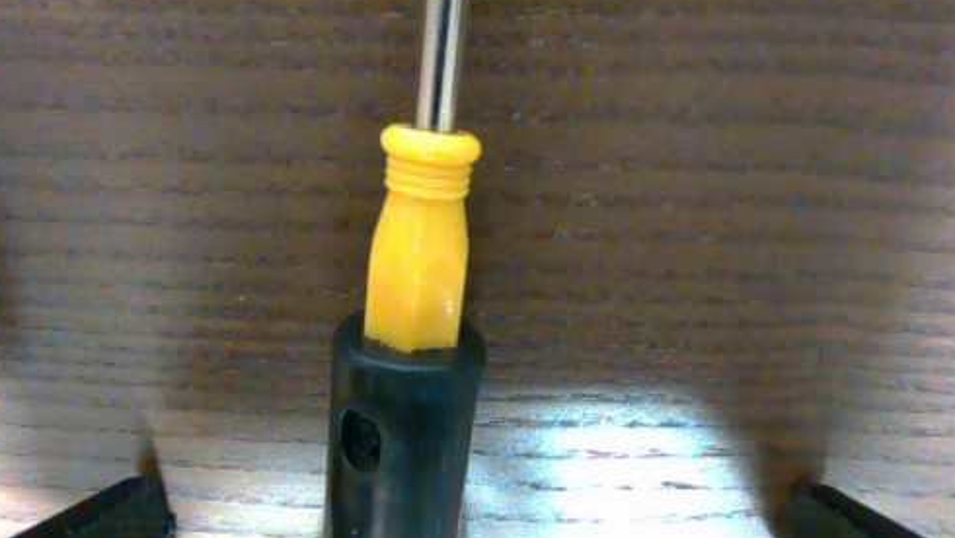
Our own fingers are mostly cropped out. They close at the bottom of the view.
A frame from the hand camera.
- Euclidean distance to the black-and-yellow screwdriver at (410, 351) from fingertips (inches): 1.5
